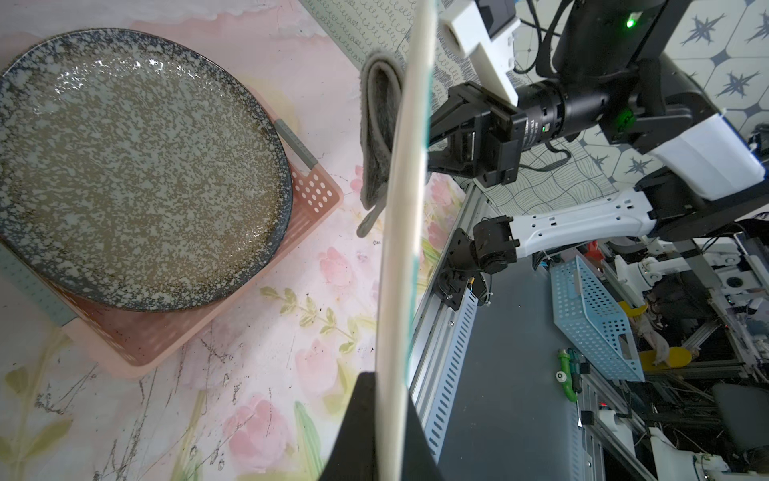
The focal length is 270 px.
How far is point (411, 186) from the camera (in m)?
0.061
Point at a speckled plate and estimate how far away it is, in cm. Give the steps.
Pixel: (145, 179)
Edge pixels: (146, 33), (146, 310)
Size in the image = 310 - 33 = 277 px
Physical size ~ 26.4 cm
Distance = focal length * physical size / size in the image = 270 * 26.4 / 277 = 25.7 cm
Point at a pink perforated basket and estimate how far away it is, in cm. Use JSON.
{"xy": [129, 339], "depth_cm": 27.4}
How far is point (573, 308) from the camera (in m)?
0.688
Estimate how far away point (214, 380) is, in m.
0.301
